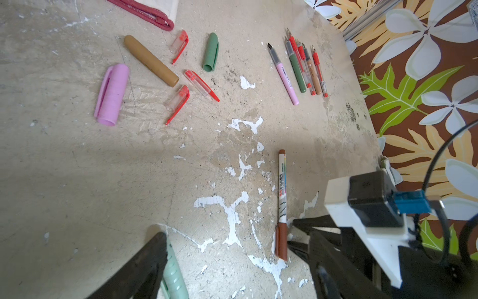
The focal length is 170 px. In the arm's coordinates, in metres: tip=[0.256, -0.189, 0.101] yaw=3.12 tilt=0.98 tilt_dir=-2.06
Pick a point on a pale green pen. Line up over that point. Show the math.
Pale green pen: at (174, 274)
Spot straight below the gripper: (186, 232)
Gap right in the picture: about -0.010 m
Gap up in the picture: about -0.029 m
Picture right, in the arm's axes = (cos(yaw), sin(yaw)) = (cos(3.12), sin(3.12)) = (-1.000, 0.022)
Picture up, in the arm's axes = (-sin(yaw), cos(yaw)) = (-0.022, -1.000)
Move = gap right * picture right + gap up * picture up = -0.010 * (-1.000, 0.022) + (-0.029) * (-0.022, -1.000) = (0.011, 0.029) m
New position = tip + move = (0.256, -0.189) + (0.011, 0.029) = (0.267, -0.160) m
Distance to move = sqrt(0.011^2 + 0.029^2) = 0.031 m
Already lined up (within 0.02 m)? 0.031 >= 0.02, so no
